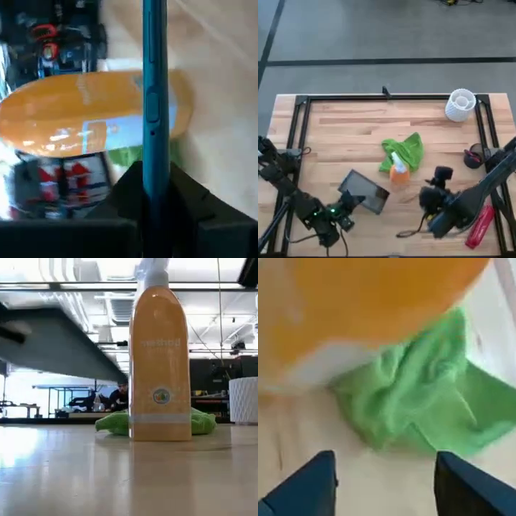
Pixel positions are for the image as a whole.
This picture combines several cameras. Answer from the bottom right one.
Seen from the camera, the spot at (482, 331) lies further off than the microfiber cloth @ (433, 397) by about 116 millimeters.
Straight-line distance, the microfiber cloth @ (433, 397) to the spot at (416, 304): 165 millimeters.
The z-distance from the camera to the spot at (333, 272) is 153 millimeters.
